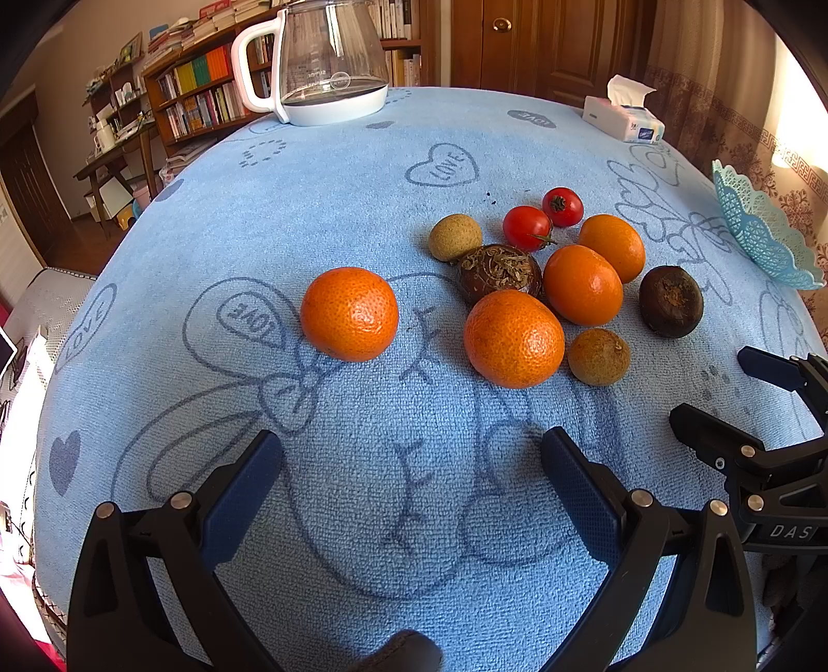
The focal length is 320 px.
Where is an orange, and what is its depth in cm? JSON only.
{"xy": [513, 337], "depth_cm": 10.2}
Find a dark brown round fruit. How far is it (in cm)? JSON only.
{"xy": [671, 300], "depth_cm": 12.8}
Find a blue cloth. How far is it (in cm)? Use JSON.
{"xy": [412, 507], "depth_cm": 9.6}
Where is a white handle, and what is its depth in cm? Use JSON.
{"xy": [257, 103], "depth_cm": 29.4}
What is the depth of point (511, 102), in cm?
38.2
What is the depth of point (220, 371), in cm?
12.6
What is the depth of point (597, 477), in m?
0.073
